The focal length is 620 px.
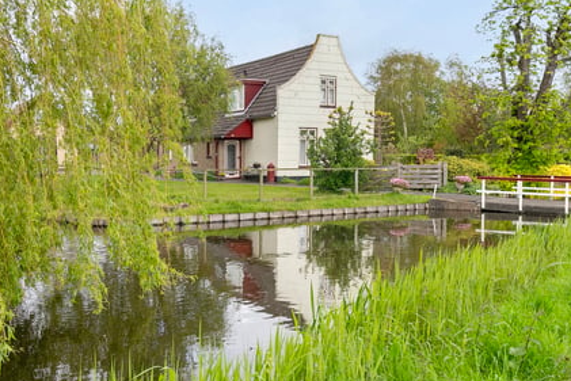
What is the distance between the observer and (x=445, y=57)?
4556 centimetres

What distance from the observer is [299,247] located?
13497 mm

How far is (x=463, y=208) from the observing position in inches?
884

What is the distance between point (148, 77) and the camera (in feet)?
19.4

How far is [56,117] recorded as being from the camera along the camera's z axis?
494 centimetres

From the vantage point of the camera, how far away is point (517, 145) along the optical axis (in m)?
19.5

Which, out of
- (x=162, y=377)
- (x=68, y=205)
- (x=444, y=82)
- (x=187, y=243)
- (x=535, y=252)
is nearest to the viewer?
(x=162, y=377)

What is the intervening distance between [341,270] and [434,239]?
519 cm

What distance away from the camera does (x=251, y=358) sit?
19.7 ft

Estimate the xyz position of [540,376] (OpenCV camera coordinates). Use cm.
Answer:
(167, 123, 433)

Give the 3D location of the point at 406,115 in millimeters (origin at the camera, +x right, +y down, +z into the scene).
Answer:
(8025, -5035, 42721)

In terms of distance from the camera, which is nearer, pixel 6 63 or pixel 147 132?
pixel 6 63

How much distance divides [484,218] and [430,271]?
48.6 ft

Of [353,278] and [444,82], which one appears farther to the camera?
[444,82]

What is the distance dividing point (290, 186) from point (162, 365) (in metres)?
21.5

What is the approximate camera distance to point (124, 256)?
572 cm

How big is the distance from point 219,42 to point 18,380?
23.1m

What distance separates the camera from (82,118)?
201 inches

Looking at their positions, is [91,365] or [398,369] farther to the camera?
[91,365]

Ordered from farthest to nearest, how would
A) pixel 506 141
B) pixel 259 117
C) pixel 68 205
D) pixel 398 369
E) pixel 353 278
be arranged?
1. pixel 259 117
2. pixel 506 141
3. pixel 353 278
4. pixel 68 205
5. pixel 398 369

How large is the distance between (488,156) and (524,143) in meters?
2.15

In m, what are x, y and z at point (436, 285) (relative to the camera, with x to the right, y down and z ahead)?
(1.39, 0.88, 5.97)

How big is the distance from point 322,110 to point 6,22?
26133mm
